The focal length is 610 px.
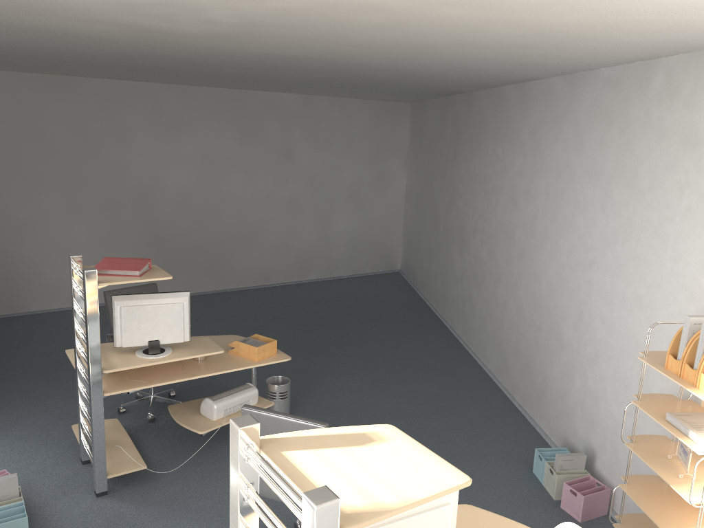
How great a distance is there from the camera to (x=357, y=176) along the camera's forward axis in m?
10.3

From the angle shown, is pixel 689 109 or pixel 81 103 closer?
pixel 689 109

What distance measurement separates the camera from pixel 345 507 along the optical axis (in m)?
1.66

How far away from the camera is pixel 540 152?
539 centimetres

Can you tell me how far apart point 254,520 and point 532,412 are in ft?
13.2

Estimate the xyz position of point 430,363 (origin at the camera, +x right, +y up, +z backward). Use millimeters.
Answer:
(872, -1100, -6751)

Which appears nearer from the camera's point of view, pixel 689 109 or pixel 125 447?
pixel 689 109

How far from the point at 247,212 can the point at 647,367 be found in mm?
6605

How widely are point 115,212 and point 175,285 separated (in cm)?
136

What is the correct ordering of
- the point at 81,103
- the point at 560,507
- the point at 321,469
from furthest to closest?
the point at 81,103
the point at 560,507
the point at 321,469

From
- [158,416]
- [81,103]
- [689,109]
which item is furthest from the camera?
[81,103]

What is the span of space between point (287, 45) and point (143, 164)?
16.4ft

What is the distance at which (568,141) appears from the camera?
4.87m

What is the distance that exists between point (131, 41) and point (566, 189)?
11.2 ft

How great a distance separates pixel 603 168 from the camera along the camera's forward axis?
435 cm

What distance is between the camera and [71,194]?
25.7ft

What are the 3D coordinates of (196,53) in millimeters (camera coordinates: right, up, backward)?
(-1154, 1568, -4538)

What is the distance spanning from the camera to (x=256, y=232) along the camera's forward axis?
9421mm

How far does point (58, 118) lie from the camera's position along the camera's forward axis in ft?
24.9

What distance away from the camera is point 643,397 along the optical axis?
3309mm

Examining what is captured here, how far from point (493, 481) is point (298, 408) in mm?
1875

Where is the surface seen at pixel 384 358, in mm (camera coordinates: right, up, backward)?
(366, -1060, -6835)

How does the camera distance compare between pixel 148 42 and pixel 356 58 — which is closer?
pixel 148 42
